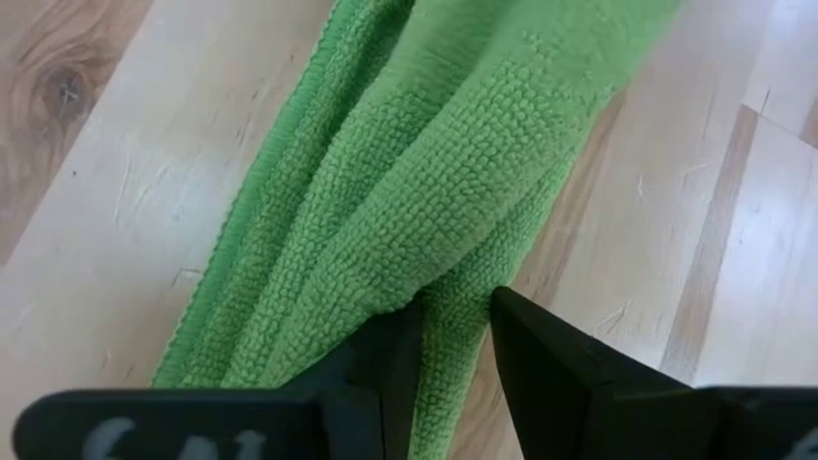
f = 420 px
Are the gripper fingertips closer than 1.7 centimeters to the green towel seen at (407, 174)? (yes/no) No.
